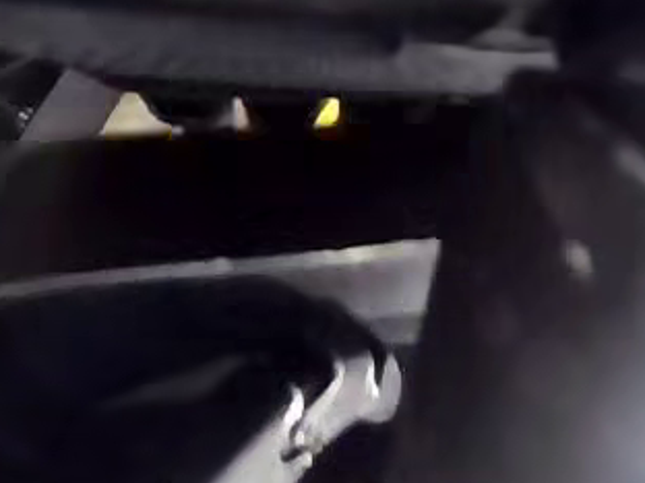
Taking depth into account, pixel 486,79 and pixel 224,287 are 6.4 cm apart.
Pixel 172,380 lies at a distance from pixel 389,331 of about 4.4 cm.
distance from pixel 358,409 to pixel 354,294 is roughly 3.3 cm
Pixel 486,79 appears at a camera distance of 6.0 cm.
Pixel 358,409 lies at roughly 13.6 cm from the camera.
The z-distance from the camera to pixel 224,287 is 10.8 cm.
